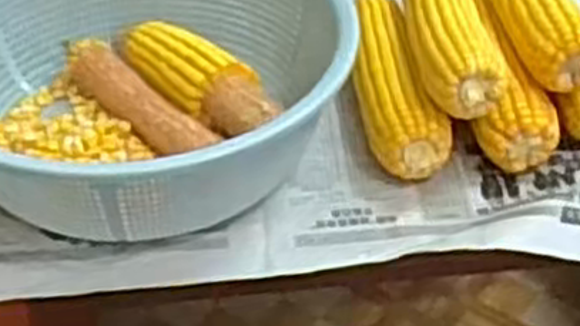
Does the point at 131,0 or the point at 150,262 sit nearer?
the point at 150,262

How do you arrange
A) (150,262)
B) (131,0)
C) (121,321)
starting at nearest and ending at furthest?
(150,262), (131,0), (121,321)

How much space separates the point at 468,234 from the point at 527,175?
0.270ft

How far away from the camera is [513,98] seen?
68.9 centimetres

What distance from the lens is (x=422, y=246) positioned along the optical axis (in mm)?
655

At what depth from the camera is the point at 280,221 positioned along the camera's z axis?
0.680 meters

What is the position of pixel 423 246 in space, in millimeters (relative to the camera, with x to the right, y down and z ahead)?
(85, 53, 655)

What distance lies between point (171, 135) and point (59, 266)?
0.382 ft

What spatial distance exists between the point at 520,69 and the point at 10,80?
1.227 feet

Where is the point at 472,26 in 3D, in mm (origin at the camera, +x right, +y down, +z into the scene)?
(124, -93, 694)

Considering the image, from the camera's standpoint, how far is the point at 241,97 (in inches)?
26.71

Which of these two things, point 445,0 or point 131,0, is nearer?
point 445,0

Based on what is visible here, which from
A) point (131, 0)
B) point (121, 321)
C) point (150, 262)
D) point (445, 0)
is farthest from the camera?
point (121, 321)

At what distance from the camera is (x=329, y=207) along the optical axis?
2.252 ft

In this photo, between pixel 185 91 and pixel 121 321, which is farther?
pixel 121 321

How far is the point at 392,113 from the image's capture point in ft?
2.264

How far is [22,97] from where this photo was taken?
0.771 metres

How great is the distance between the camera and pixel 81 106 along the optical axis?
0.757 m

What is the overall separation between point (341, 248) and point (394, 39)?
17.5cm

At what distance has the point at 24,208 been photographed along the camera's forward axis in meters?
0.639

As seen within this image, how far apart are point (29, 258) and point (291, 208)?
0.559ft

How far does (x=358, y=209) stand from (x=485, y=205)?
85 mm

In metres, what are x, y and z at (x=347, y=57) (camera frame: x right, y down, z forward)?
(0.036, -0.067, 0.649)
